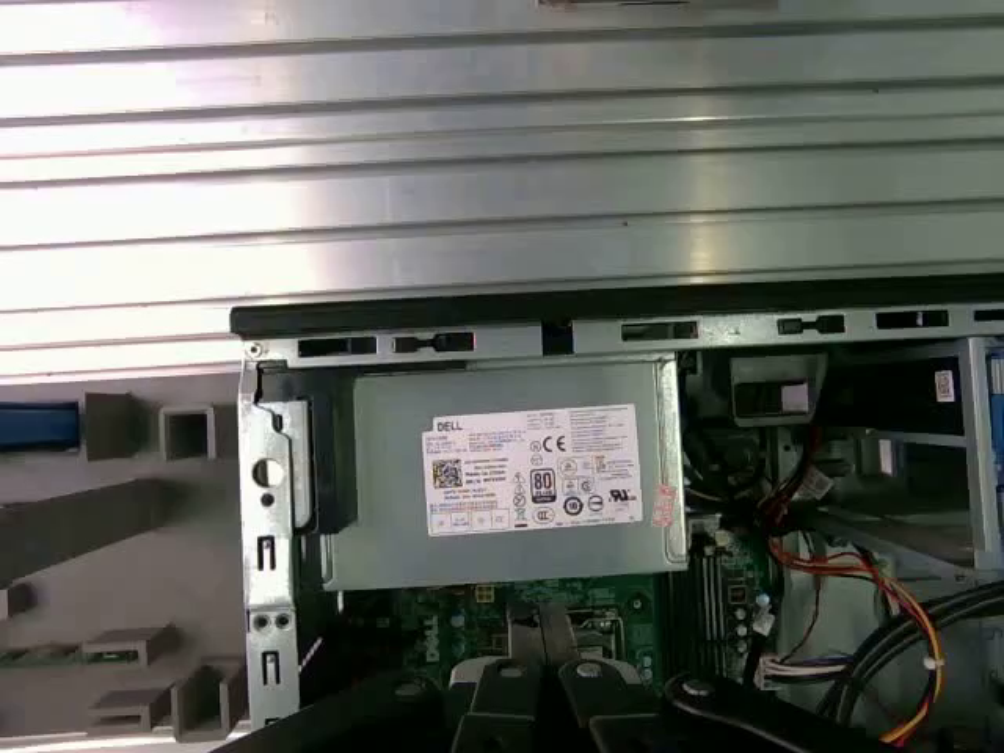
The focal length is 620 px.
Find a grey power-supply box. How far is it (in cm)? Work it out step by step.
Location: (504, 471)
Opposite edges: (357, 481), (680, 462)
Apparent size = sqrt((680 - 357)**2 + (481 - 462)**2) = 324 px
True size ~ 11.6 cm
Depth = focal length * true size / apparent size = 620 * 11.6 / 324 = 22.2 cm
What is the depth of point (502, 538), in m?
0.22
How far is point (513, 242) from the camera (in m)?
0.39
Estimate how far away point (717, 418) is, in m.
0.37
